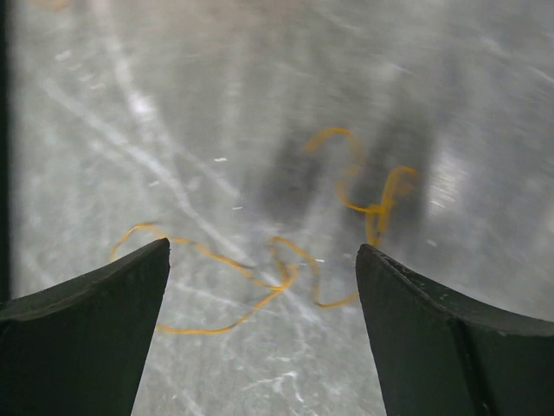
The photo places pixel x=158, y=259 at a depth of 13.6 centimetres.
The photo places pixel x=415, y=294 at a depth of 9.0 centimetres.
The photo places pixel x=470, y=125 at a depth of 15.5 centimetres.
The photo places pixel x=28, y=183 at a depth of 24.5 centimetres.
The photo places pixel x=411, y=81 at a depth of 15.7 centimetres.
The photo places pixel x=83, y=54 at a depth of 20.3 centimetres.
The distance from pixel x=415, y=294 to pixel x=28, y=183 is 27.1 centimetres.
